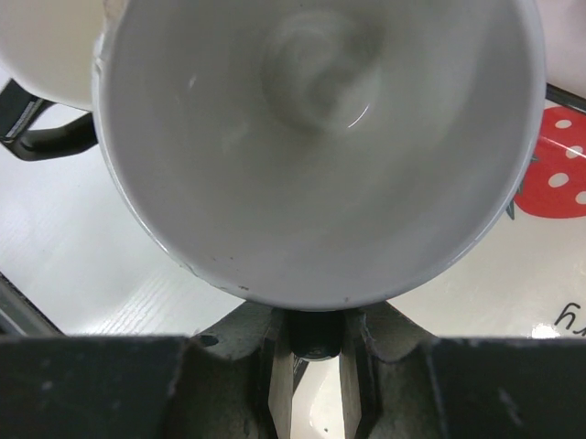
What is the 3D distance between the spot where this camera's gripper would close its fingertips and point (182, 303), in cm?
14.4

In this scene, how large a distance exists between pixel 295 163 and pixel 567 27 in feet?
0.555

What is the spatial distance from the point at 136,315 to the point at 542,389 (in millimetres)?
277

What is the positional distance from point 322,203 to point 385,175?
18mm

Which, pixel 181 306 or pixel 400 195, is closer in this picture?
pixel 400 195

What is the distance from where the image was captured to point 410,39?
10.2cm

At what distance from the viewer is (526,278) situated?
21.0 cm

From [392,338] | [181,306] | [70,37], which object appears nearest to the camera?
[392,338]

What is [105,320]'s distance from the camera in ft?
0.916

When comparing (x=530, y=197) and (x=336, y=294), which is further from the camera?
(x=530, y=197)

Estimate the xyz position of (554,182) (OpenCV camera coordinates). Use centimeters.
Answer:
(13.8, -2.0, 19.8)

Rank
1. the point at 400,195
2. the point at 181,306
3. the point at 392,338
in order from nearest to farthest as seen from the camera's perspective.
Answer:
the point at 392,338 < the point at 400,195 < the point at 181,306

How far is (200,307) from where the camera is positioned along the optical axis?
10.23 inches

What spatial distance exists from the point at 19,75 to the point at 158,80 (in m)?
0.079

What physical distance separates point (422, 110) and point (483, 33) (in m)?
0.027

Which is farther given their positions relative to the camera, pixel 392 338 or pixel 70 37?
pixel 70 37

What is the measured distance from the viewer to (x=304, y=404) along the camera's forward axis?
0.252 meters

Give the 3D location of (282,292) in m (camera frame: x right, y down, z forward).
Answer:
(-0.002, 0.016, 0.087)

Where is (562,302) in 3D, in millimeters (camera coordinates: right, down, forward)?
(150, 46, 208)

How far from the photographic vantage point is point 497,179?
0.076 metres

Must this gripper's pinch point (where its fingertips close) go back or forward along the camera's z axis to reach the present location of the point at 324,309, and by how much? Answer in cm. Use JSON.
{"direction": "back", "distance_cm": 6.4}

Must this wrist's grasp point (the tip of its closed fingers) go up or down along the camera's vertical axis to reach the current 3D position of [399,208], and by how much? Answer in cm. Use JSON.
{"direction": "up", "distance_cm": 2.0}

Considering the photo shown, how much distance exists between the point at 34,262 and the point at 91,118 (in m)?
0.146

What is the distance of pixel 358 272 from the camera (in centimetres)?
8.7

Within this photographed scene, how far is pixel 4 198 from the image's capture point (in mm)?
279

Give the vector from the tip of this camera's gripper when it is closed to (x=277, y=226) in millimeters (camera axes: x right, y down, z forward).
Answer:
(-13, -16, -50)

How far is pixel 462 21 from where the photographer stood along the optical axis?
0.080m
